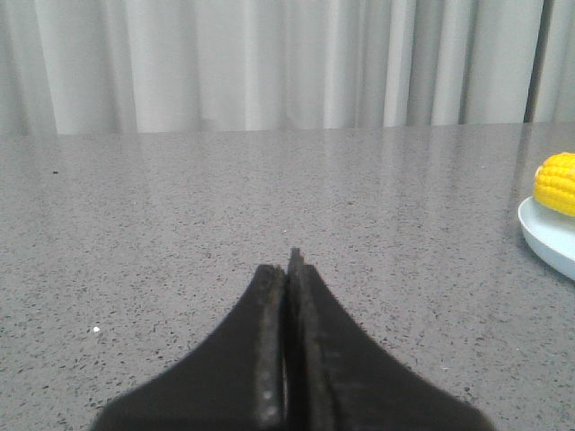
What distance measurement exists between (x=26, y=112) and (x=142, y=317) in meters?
0.621

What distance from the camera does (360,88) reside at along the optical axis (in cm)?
74.4

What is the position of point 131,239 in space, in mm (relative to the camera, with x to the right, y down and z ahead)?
(-129, 36, 364)

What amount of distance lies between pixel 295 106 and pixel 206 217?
39.5 cm

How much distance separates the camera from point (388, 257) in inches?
12.96

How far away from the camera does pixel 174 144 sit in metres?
0.664

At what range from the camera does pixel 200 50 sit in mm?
704

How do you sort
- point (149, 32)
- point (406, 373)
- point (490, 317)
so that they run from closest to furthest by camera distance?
point (406, 373), point (490, 317), point (149, 32)

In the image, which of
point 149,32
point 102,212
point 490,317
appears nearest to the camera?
point 490,317

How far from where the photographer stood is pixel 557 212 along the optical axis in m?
0.379

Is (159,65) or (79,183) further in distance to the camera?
(159,65)

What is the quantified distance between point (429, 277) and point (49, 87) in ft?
2.118

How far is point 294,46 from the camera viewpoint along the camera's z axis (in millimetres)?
713

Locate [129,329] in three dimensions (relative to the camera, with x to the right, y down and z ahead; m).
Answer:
(-0.091, 0.077, 0.254)

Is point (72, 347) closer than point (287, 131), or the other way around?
point (72, 347)

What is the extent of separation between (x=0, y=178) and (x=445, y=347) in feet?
1.698

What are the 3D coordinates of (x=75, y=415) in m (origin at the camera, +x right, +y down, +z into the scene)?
(-0.095, 0.099, 0.199)

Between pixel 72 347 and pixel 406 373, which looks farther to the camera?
pixel 72 347

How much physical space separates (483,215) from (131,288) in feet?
0.989

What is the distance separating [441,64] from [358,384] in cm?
74.9

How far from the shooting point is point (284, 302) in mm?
100

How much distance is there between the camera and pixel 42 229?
0.386m

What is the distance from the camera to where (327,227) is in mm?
379
